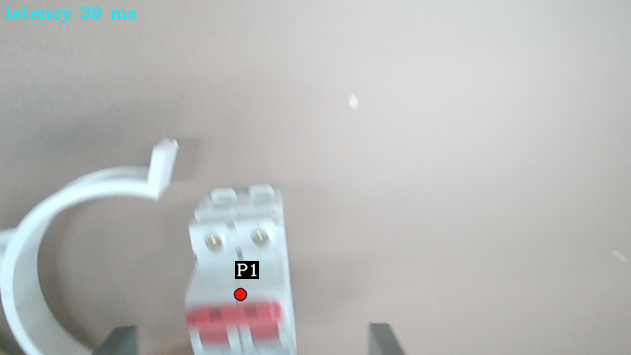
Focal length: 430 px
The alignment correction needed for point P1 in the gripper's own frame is 0.1 inches left and 0.9 inches up.
